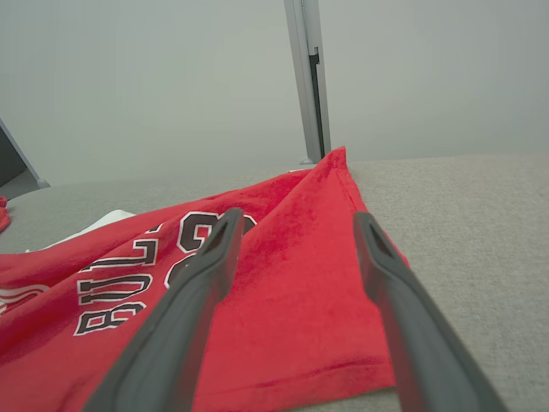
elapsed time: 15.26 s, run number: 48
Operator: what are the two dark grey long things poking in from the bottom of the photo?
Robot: gripper fingers
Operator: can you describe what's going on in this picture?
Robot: a red piece of cloth with bold white-outlined lettering is spread out on a grey surface, with a gripper's two dark fingers reaching over it. behind it is a plain pale wall or panel with a metal strip running up it, and a bit of something white peeks out from behind the cloth.
Operator: In terms of depth, which comes first from the camera: the point at column 516, row 373 or the garment @ column 291, row 274?
Robot: point at column 516, row 373
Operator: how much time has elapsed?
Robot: 15.26 s have elapsed.
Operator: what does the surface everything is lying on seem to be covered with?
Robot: grey woven fabric
Operator: How far back from the lens is the point at column 462, row 300? Use mm. Roughly is fine. Just the number.
Robot: 183
